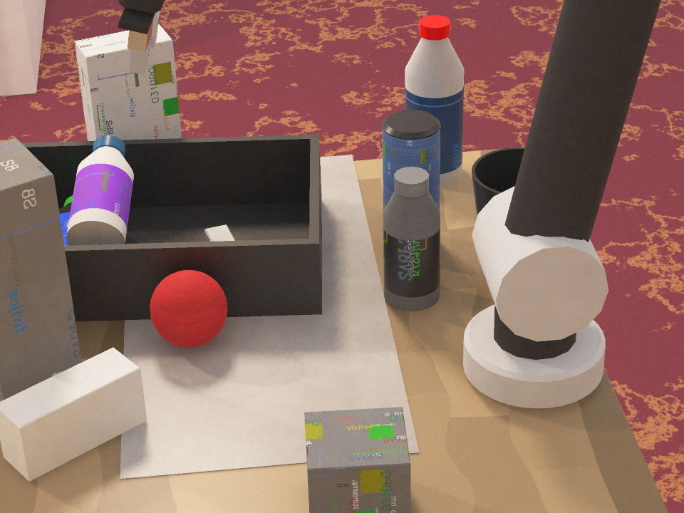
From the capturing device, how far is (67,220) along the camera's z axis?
4.634ft

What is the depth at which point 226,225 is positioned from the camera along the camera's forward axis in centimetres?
144.1

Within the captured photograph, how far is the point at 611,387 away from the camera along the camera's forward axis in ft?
4.167

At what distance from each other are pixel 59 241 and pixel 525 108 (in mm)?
2044

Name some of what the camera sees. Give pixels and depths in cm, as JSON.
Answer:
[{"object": "bottle", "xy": [411, 243], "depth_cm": 132.8}]

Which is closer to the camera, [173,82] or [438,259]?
[438,259]

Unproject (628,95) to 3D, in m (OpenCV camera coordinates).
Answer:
(0.213, -0.119, 1.136)

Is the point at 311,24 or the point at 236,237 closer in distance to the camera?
the point at 236,237

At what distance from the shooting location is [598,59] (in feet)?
3.628

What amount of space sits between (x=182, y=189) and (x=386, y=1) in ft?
7.248

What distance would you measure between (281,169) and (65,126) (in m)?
1.727

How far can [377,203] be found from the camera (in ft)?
5.017

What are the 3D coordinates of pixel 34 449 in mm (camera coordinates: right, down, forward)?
(-236, 149, 1176)

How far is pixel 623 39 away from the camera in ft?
3.602

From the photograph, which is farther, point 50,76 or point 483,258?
point 50,76

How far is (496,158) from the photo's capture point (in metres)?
1.388

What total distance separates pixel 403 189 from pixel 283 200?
9.42 inches

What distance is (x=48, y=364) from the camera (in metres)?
1.278
